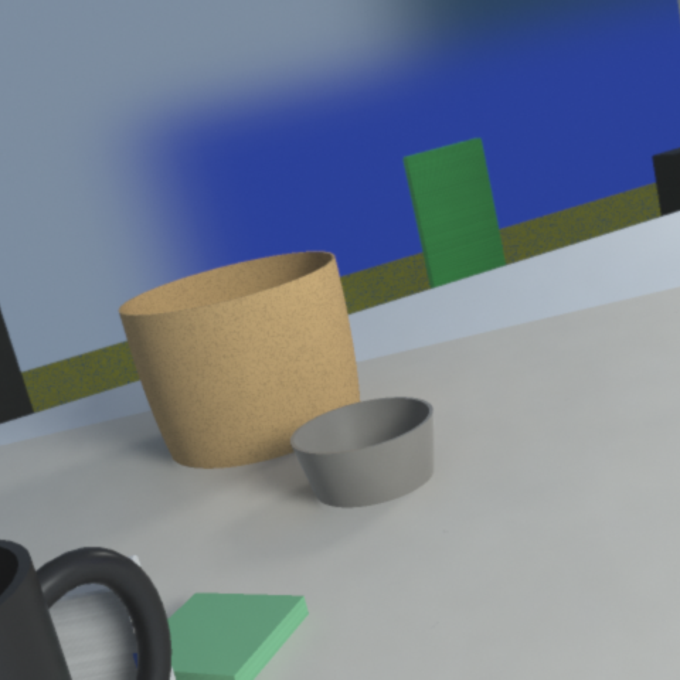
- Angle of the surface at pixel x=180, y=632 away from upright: 90°
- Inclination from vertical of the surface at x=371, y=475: 11°
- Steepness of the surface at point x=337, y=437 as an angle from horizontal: 79°
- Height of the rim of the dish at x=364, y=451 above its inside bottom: 26 millimetres
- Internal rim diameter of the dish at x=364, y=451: 66 millimetres
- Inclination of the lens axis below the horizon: 14°
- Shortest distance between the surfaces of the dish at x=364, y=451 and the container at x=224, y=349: 39 millimetres
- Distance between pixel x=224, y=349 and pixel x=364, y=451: 118 millimetres
